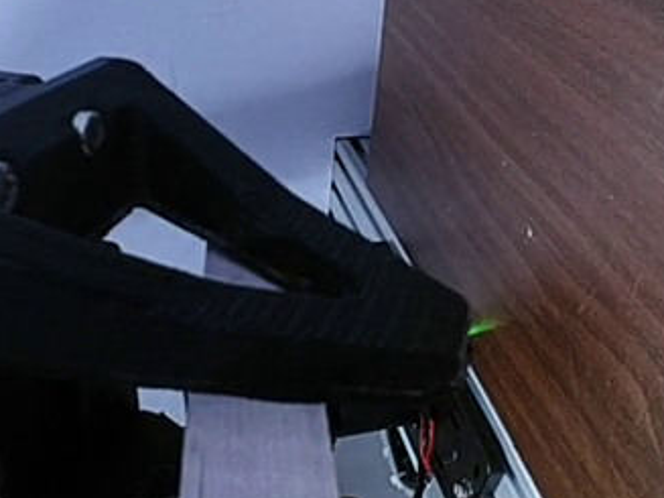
- Pixel [295, 267] is how far from the camera? Reply in plain English.
- Along the camera's viewing axis, pixel [295, 267] is 4.3 inches out.
- What depth would a depth sensor at the camera report for pixel [334, 383]? Reply in plain English.
- The camera sees pixel [334, 383] at a depth of 3.6 inches.
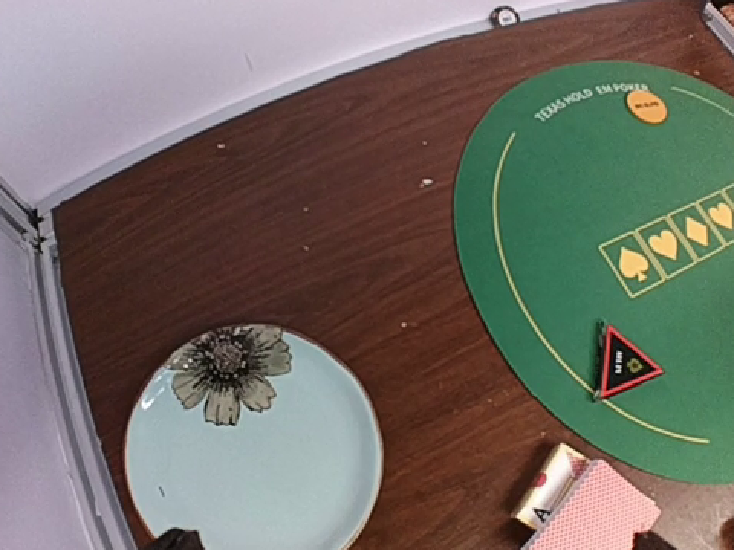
- Pixel [311, 427] is how far from the camera? Reply in plain English.
- Along the camera's viewing axis, pixel [311, 427] is 14.5 inches out.
- What depth would a depth sensor at the camera report for pixel [506, 74]? Reply in plain English.
- The camera sees pixel [506, 74] at a depth of 20.9 inches.
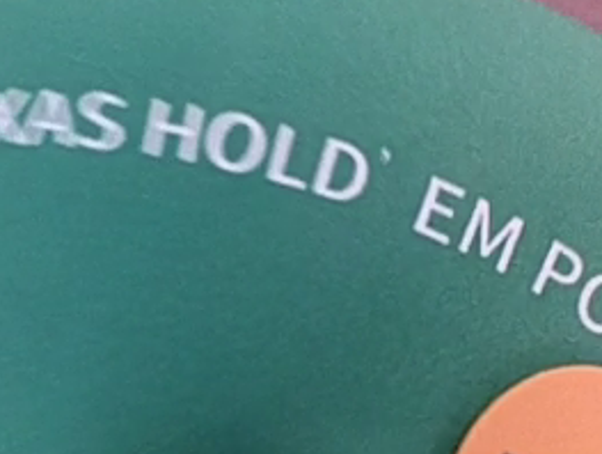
- Pixel [479, 42] is how far from the camera? Reply in plain English.
- Along the camera's viewing axis, pixel [479, 42] is 5.6 inches out.
- What depth would a depth sensor at the camera report for pixel [454, 239]? Reply in plain English.
- The camera sees pixel [454, 239] at a depth of 5.3 inches.
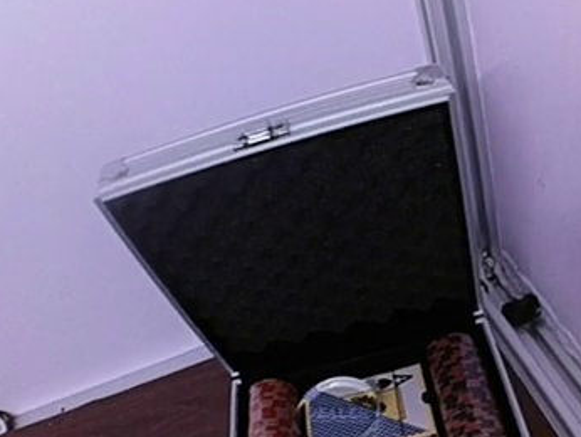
- Pixel [400, 17] is how far from the camera? Reply in plain English.
- Along the camera's viewing axis, pixel [400, 17] is 16.3 inches out.
- What depth would a depth sensor at the camera report for pixel [397, 26]? Reply in plain English.
- The camera sees pixel [397, 26] at a depth of 16.5 inches.
